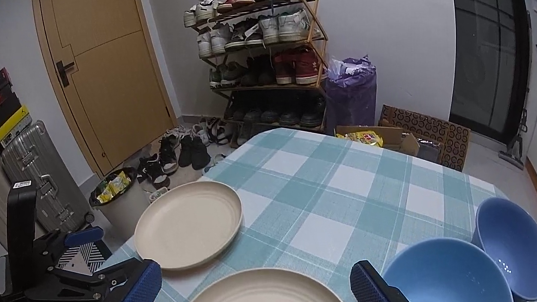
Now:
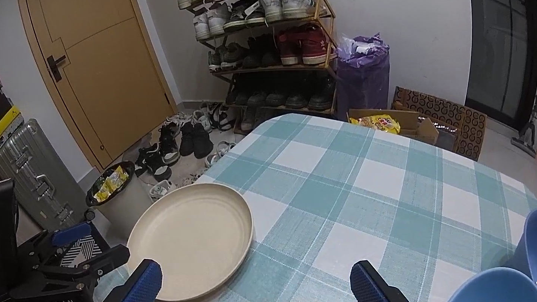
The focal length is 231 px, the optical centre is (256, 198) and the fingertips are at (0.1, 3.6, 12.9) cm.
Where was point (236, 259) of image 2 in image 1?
[226, 238]
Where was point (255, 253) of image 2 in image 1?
[243, 235]
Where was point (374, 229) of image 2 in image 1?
[343, 218]
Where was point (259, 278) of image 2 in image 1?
[246, 253]
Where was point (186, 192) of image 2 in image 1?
[188, 188]
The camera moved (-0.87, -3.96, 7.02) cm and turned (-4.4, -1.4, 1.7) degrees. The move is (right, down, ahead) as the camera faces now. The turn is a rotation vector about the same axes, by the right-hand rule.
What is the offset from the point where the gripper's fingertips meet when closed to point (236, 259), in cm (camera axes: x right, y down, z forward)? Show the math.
Same point in image 1: (226, 238)
Lens distortion: small
With the camera's turn undone = (226, 238) rotated by (4.4, 1.4, -1.7) degrees = (233, 221)
Parallax in y = 221 - 259 = -38 px
Pixels from centre = 221 - 198 = 23 px
Depth = (focal length * move down - pixels from centre * move ahead) / parallax = (231 * (-3.96) - 23 * 7.02) / (-38) = (-914.76 - 161.46) / (-38) = -1076.22 / (-38) = 28.3 cm
Right of the camera: about -2.5 cm
Down from the camera: about 7.8 cm
From the fingertips = (right, down, depth) - fingertips = (-2.5, 7.8, 28.3) - (0.1, 3.6, 12.9) = (-2.6, 4.2, 15.4) cm
Between the fingers? no
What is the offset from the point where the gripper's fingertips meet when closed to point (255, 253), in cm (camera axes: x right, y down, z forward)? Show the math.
Same point in image 1: (243, 235)
Lens distortion: small
With the camera's turn undone = (243, 235) rotated by (4.4, 1.4, -1.7) degrees = (250, 217)
Parallax in y = 217 - 253 = -36 px
Pixels from centre = 217 - 198 = 19 px
Depth = (focal length * move down - pixels from centre * move ahead) / parallax = (231 * (-3.96) - 19 * 7.02) / (-36) = (-914.76 - 133.38) / (-36) = -1048.14 / (-36) = 29.1 cm
Right of the camera = (x - centre x) * depth / focal length = (255 - 256) * 29.1 / 231 = -0.1 cm
Down from the camera = (y - centre y) * depth / focal length = (253 - 198) * 29.1 / 231 = 6.9 cm
From the fingertips = (right, down, depth) - fingertips = (-0.1, 6.9, 29.1) - (0.1, 3.6, 12.9) = (-0.2, 3.3, 16.2) cm
Between the fingers? no
